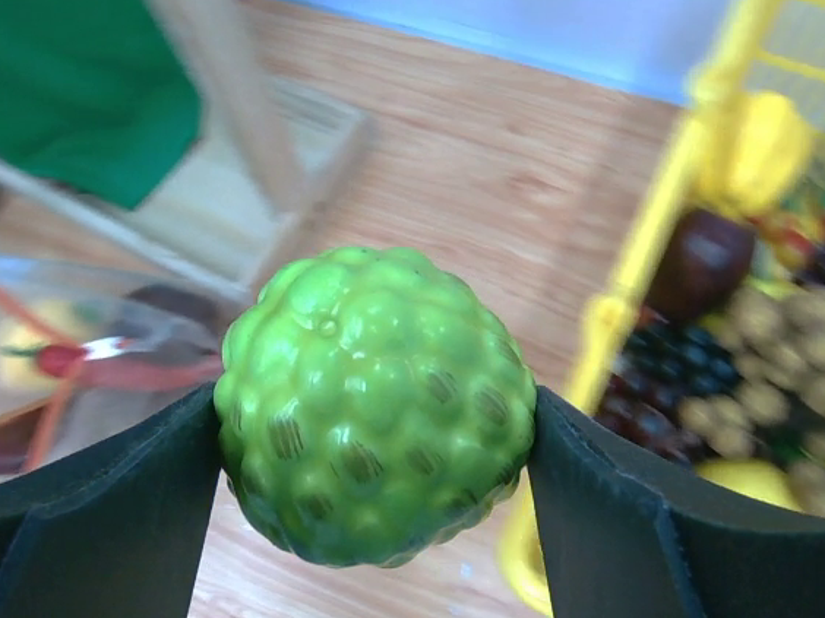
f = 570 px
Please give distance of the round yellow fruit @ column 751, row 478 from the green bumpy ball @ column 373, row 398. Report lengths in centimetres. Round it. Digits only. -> 35
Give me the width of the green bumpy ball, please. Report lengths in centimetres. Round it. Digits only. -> 7
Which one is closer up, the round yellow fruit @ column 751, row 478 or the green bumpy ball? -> green bumpy ball
